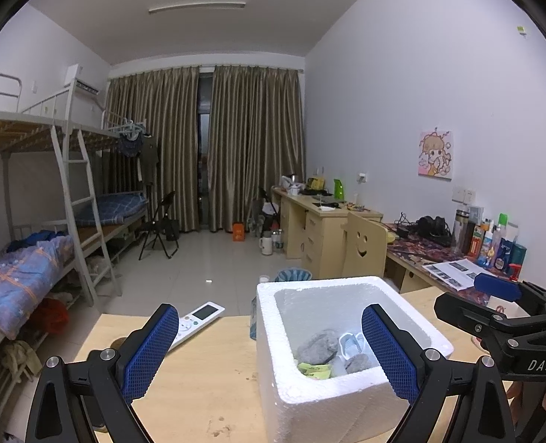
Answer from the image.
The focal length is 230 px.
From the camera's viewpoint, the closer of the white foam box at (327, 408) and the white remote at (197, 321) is the white foam box.
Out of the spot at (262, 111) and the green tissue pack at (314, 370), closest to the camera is the green tissue pack at (314, 370).
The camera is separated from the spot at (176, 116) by three hundred seven centimetres.
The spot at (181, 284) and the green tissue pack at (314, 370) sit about one hundred ninety-five centimetres from each other.
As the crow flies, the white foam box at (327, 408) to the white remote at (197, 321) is thirty-four centimetres.
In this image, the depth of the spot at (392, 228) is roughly one hundred twenty-one centimetres.
